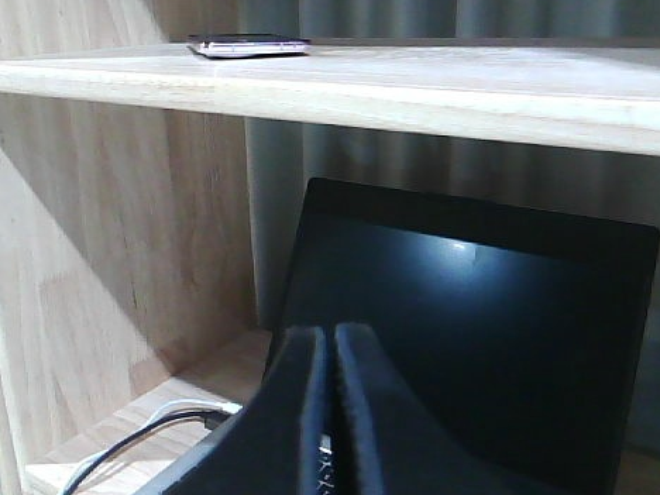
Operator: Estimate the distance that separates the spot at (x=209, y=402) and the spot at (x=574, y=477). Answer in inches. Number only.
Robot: 13.2
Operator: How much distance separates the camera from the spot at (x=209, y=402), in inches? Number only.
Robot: 26.7
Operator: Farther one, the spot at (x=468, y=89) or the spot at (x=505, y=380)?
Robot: spot at (x=505, y=380)
